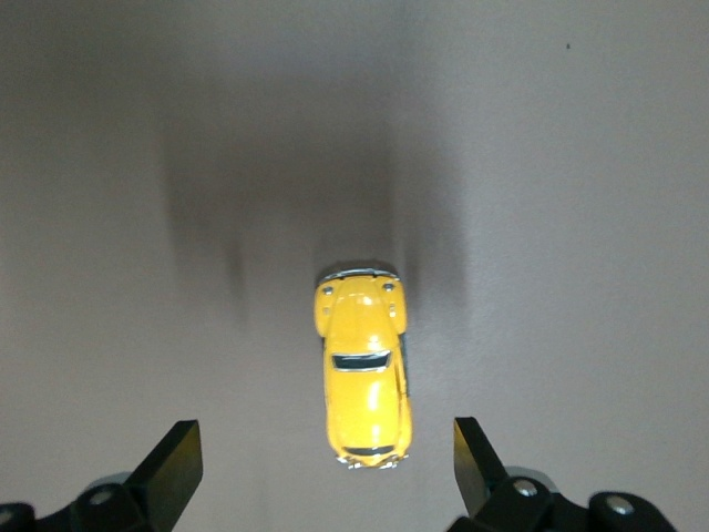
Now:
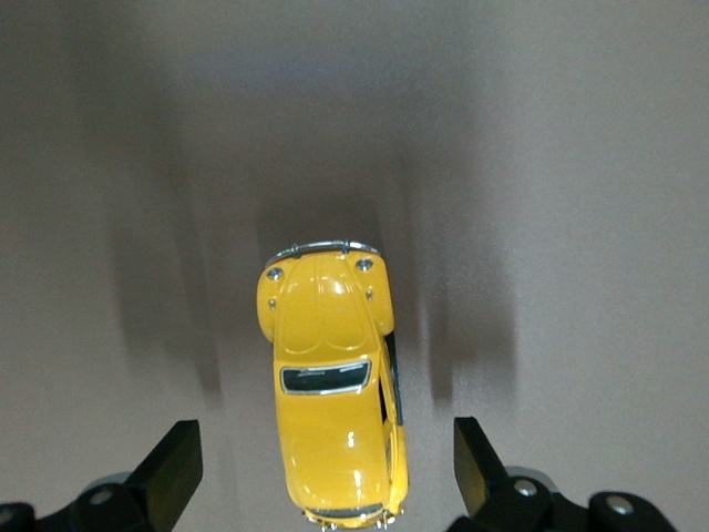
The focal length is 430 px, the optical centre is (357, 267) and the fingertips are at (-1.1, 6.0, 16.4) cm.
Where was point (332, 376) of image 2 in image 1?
[365, 360]
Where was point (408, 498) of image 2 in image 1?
[411, 446]
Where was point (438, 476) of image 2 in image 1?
[433, 434]
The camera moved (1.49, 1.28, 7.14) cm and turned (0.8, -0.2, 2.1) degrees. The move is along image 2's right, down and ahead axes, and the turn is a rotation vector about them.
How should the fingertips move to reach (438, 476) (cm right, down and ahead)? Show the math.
In image 1: (433, 434)
Lens distortion: small
Without the rotation = (433, 434) rotated by (-0.8, 0.2, -2.1) degrees = (441, 438)
Disparity in y = 438 - 476 = -38 px
Pixels from centre = 438 - 267 = 171 px
Depth = (focal length × move down - pixels from centre × move ahead) / disparity = (430 × 1.28 - 171 × 7.14) / (-38) = (550.4 - 1220.94) / (-38) = -670.54 / (-38) = 17.6 cm
Right of the camera = (x - centre x) × depth / focal length = (438 - 357) × 17.6 / 430 = 3.3 cm
Down from the camera = (y - centre y) × depth / focal length = (476 - 267) × 17.6 / 430 = 8.6 cm
Offset = (right, down, depth) - fingertips = (3.3, 8.6, 17.6) - (-1.1, 6.0, 16.4) = (4.4, 2.6, 1.2) cm
Between the fingers? no
